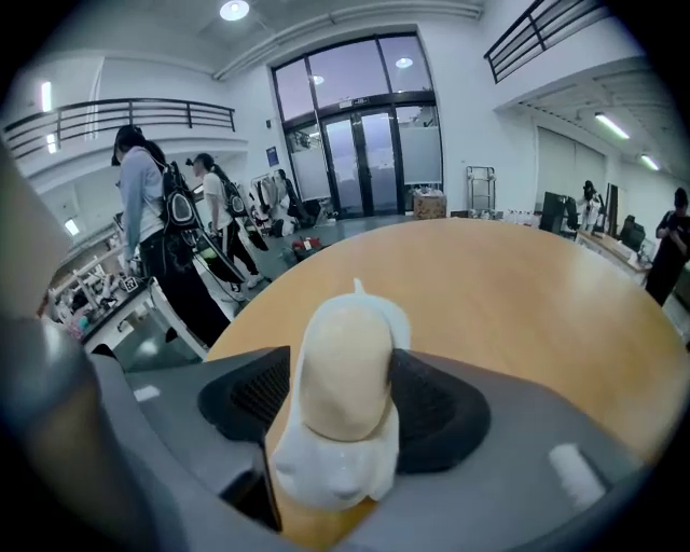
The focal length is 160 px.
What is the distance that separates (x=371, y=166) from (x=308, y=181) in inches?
54.16

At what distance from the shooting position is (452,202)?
2.58 metres

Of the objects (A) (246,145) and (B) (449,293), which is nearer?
(B) (449,293)

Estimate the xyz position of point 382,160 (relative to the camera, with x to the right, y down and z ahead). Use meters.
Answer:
(0.755, -2.223, 2.815)

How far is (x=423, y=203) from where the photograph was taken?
8.727ft

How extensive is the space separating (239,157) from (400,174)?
3.50 m

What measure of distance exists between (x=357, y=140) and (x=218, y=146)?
106.39 inches

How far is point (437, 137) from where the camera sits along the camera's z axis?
2.30 metres

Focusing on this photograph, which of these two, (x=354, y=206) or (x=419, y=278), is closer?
(x=419, y=278)

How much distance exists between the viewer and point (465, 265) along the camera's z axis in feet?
0.77

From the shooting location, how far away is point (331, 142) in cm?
283.9

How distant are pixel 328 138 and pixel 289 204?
161.2 cm

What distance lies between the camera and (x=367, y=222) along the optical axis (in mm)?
3085

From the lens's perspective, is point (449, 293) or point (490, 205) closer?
point (449, 293)

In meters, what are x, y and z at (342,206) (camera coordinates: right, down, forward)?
(-0.040, -1.468, 3.487)

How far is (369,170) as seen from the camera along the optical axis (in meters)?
2.98

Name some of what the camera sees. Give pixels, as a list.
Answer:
- white moulded soap dish (323, 481)

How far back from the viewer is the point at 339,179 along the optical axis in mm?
3201
